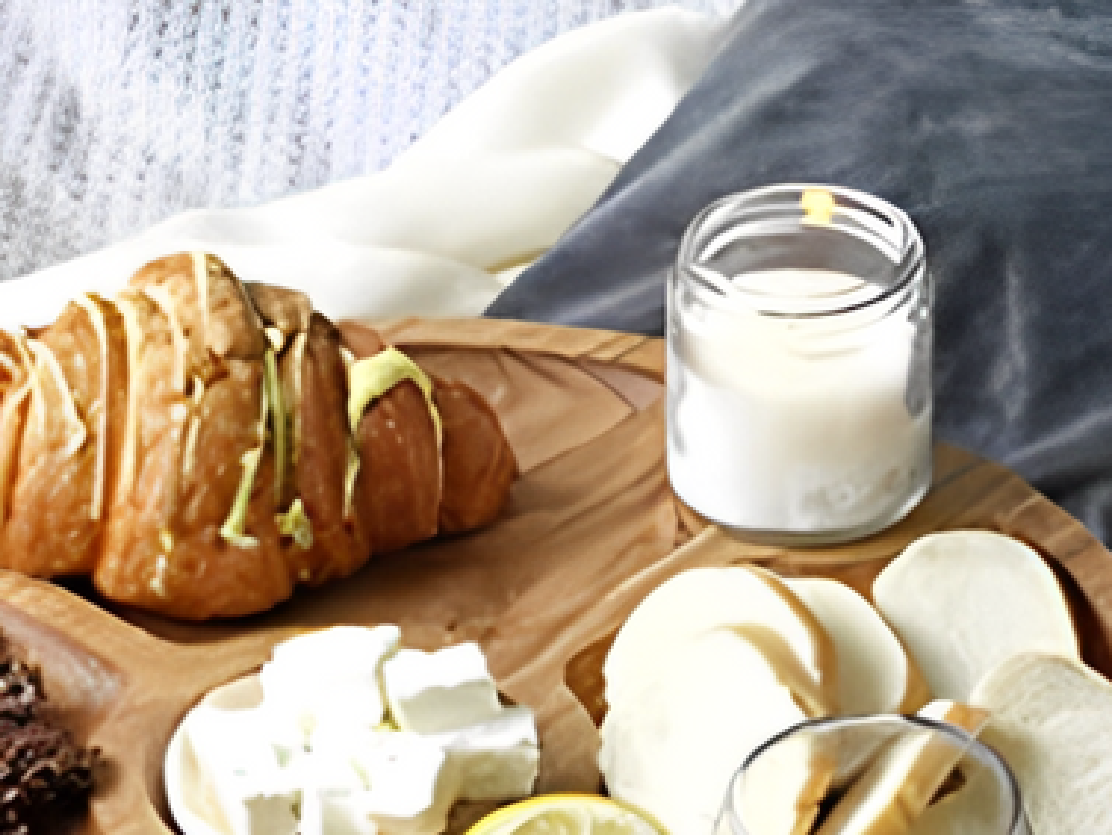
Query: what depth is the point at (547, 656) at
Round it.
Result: 1.00 meters.
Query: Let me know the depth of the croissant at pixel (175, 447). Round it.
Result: 1.00 meters.
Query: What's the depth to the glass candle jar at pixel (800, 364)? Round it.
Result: 0.99 meters.
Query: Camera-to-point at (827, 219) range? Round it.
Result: 1.02 meters.
